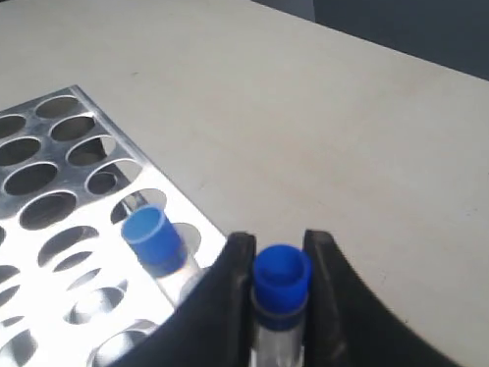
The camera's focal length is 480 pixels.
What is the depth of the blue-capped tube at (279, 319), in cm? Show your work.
Real size ≈ 1.0 cm
Edge pixels: (255, 318), (304, 321)
Size in pixels = √((304 - 255)² + (321 - 318)²) = 49 px
Depth = focal length × real size / size in pixels = 480 × 1.0 / 49 = 9.8 cm
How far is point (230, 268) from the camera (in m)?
0.10
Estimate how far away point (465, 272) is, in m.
0.24
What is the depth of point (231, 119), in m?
0.38
